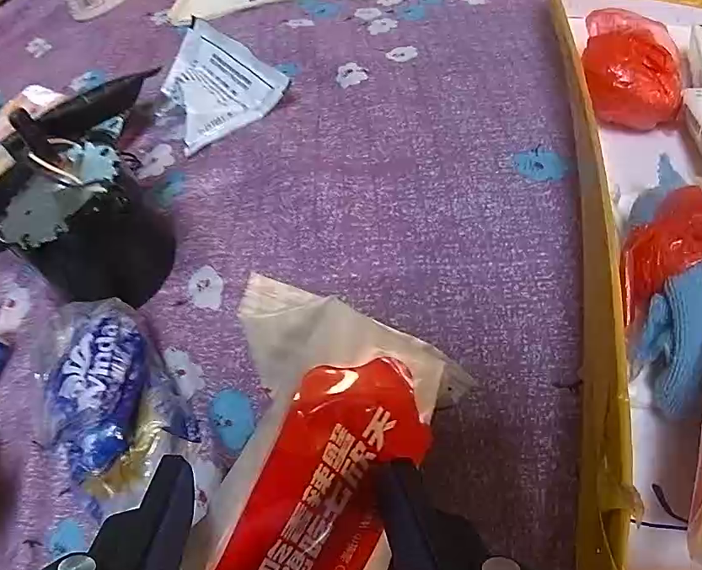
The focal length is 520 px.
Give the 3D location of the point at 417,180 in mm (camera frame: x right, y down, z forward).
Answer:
(29, -44, 215)

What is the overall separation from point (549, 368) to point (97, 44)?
1.466ft

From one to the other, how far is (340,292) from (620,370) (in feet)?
0.35

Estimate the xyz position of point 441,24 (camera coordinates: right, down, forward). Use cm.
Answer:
(6.0, -16.2, 29.1)

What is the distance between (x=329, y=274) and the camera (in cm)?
19.4

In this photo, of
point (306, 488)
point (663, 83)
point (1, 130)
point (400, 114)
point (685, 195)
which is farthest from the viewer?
point (1, 130)

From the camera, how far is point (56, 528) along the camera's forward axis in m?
0.15

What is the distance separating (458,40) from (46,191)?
0.767 ft

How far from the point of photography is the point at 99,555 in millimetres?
71

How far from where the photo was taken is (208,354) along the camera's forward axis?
0.18m

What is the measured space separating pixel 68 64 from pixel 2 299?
0.27m

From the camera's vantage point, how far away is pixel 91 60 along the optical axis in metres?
0.37

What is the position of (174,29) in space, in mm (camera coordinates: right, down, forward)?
(-133, -209, 362)

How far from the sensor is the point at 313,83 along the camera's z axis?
0.890 feet

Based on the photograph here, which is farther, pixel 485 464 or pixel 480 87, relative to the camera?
pixel 480 87

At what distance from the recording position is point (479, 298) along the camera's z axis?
0.18 metres

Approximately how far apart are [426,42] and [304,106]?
8.8 cm

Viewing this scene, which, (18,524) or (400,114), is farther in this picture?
(400,114)

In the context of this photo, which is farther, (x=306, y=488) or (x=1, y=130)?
(x=1, y=130)

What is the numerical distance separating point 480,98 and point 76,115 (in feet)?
0.67

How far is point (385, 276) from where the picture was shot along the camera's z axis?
7.40 inches

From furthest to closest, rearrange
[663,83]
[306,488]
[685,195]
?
[663,83], [685,195], [306,488]

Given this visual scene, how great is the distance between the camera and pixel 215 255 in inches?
8.22
